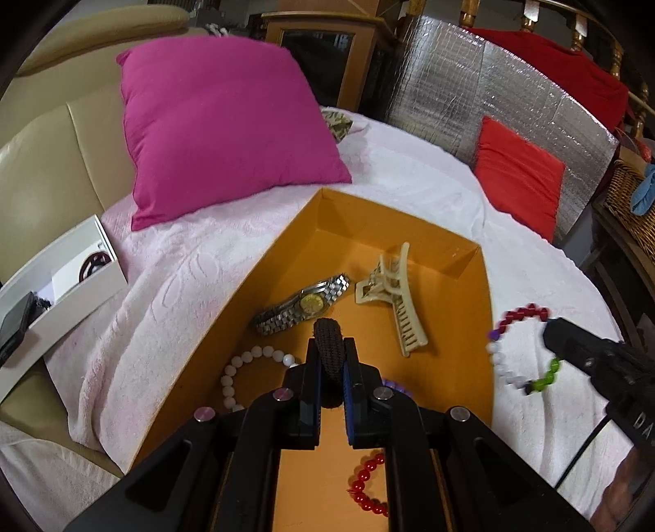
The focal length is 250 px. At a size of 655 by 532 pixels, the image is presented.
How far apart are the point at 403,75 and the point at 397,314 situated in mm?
1000

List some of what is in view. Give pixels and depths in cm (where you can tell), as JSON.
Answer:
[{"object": "brown knitted hair tie", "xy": [330, 356]}, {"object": "red bead bracelet", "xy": [367, 487]}, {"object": "white bead bracelet", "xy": [246, 373]}, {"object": "silver wristwatch", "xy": [301, 305], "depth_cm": 22.4}, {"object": "white open box", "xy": [66, 287]}, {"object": "orange box", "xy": [467, 262], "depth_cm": 26.9}]

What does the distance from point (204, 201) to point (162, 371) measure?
0.770 ft

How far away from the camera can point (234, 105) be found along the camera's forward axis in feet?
0.902

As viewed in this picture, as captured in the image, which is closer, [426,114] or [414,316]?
[414,316]

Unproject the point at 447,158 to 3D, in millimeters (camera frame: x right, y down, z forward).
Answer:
(327, -332, 567)

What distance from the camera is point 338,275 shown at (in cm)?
26.8

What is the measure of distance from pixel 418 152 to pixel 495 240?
0.284 metres

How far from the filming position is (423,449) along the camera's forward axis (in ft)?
0.172

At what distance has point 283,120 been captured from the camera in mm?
336

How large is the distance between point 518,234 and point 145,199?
0.780m

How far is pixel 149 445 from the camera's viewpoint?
0.095 m

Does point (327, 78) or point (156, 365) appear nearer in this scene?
point (156, 365)

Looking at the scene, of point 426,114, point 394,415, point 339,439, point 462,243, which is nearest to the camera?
point 394,415

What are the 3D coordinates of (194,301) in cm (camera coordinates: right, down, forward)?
(-13.0, 2.1, 22.3)

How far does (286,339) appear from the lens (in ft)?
0.686

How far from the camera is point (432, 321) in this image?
0.245 metres

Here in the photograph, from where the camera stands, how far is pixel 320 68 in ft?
2.153
